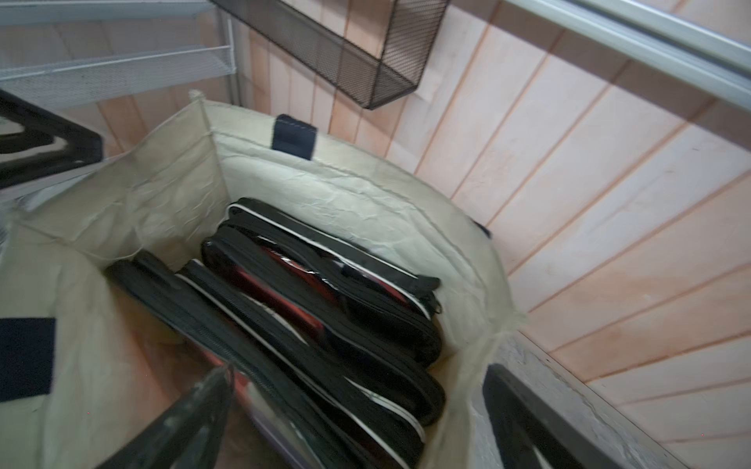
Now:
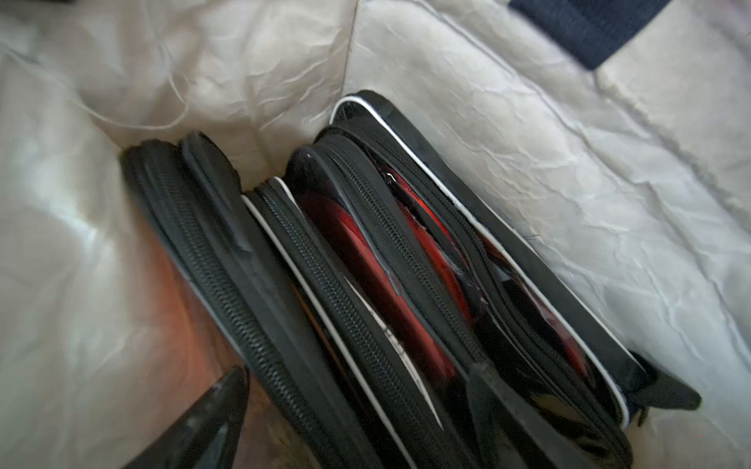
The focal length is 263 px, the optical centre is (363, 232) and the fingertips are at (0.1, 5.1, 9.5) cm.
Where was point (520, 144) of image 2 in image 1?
[314, 195]
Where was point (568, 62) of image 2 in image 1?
[303, 160]
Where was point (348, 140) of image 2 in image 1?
[229, 227]
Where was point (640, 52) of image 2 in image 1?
[320, 150]
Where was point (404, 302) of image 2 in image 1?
[283, 298]
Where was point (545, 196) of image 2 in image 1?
[341, 214]
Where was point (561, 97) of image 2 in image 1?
[312, 171]
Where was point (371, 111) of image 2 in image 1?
[243, 208]
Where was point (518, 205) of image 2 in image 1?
[336, 224]
